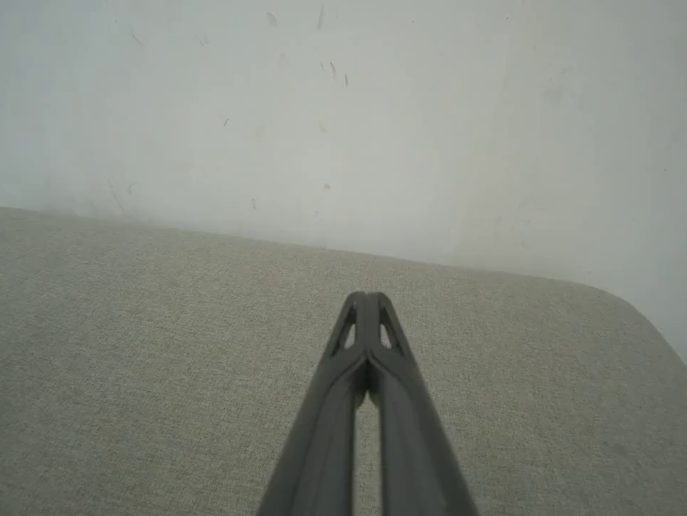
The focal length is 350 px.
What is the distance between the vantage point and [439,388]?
277mm

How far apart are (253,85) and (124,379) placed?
37.3 cm

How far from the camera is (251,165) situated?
0.528 m

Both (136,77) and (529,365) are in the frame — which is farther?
(136,77)

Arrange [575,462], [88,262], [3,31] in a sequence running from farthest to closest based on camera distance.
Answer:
[3,31]
[88,262]
[575,462]

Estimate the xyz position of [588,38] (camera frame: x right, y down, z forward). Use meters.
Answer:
(0.279, -0.251, 0.372)

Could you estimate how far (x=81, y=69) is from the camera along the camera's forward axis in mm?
496

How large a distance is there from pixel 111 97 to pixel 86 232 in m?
0.196

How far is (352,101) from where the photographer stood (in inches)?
17.87

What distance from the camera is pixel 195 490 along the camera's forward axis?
0.209 m

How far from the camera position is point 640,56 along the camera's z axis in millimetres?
369

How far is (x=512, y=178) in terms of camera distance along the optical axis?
470 mm

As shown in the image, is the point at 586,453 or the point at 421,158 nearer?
the point at 586,453

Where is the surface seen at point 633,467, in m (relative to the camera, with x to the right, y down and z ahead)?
(0.202, 0.147, 0.224)

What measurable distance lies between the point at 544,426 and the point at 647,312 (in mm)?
447

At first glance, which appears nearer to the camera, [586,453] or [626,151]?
[586,453]

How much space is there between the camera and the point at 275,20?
0.420 m

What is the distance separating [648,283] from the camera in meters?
0.506

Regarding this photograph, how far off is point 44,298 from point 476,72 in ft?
1.709

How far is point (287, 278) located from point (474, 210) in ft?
0.951

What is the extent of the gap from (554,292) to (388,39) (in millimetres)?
363

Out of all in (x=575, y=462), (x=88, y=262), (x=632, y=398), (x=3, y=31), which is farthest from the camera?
(x=3, y=31)

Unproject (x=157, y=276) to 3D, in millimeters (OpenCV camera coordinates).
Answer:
(-196, 19, 386)
